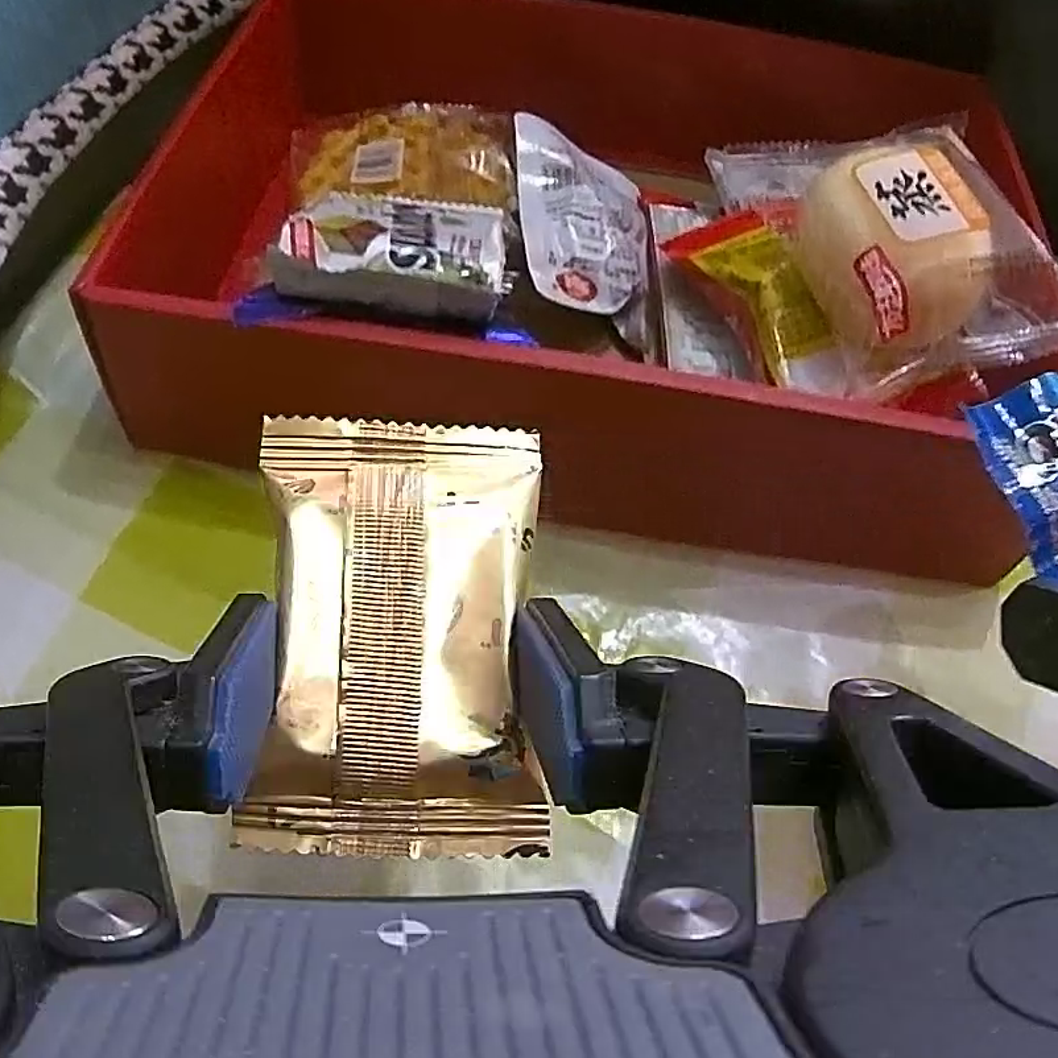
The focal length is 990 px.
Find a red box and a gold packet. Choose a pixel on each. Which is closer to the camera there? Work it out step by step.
Red box: at (657, 453), depth ≈ 24.8 cm
Gold packet: at (393, 746), depth ≈ 14.3 cm
Comparison: 14.3 < 24.8
Closer: gold packet
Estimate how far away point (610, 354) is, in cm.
31.9
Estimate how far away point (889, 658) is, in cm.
25.2
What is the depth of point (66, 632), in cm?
26.5
